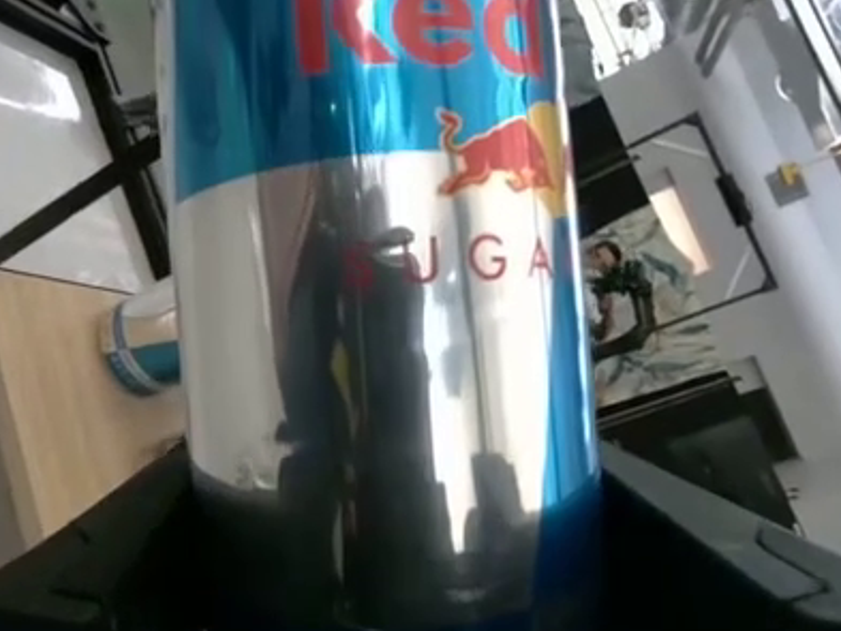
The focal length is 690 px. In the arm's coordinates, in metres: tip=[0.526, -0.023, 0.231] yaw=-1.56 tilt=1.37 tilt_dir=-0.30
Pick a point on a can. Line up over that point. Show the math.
Can: pixel (367, 114)
Going straight down, the gripper lands: left of the picture
Error right in the picture: about -0.050 m (as if seen from straight overhead; perspective puts the point's pixel right of the landing spot)
Error up in the picture: about 0.004 m
Picture right, in the arm's axes = (cos(yaw), sin(yaw)) = (cos(-1.56), sin(-1.56)) = (0.011, -1.000)
Picture up, in the arm's axes = (-sin(yaw), cos(yaw)) = (1.000, 0.011)
Move = error right * picture right + error up * picture up = -0.050 * (0.011, -1.000) + 0.004 * (1.000, 0.011) = (0.003, 0.050) m
Target = tip + move = (0.526, -0.023) + (0.003, 0.050) = (0.529, 0.027) m
Length of the move = sqrt(0.003^2 + 0.050^2) = 0.050 m
Lined up before moving (within 0.02 m)? 0.050 >= 0.02, so no
